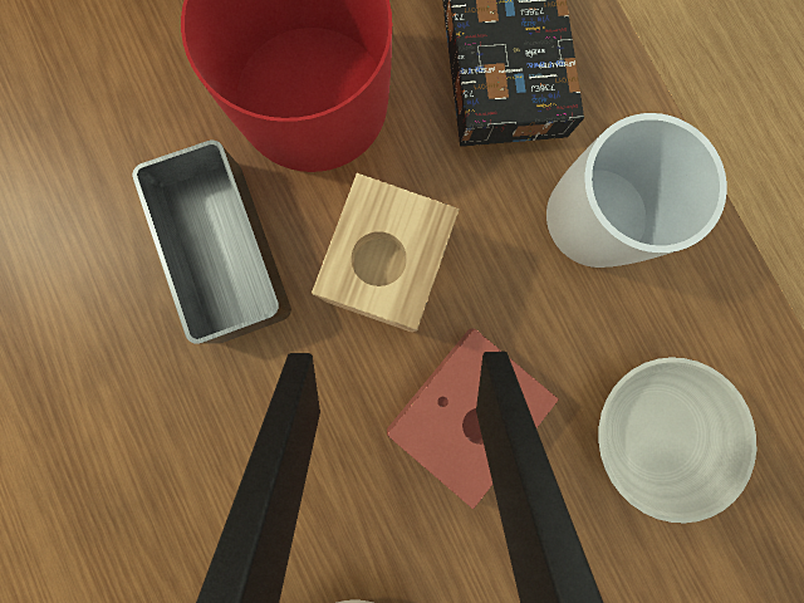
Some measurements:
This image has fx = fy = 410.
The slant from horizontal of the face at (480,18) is 0°.
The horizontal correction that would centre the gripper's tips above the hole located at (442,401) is 1.6 inches.
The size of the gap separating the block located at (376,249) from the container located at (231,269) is 1.0 inches.
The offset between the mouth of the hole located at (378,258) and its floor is 0.6 inches.
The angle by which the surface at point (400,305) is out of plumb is 90°.
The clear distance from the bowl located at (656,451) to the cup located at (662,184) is 2.5 inches.
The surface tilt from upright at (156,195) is 0°.
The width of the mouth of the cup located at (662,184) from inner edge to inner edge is 2.8 inches.
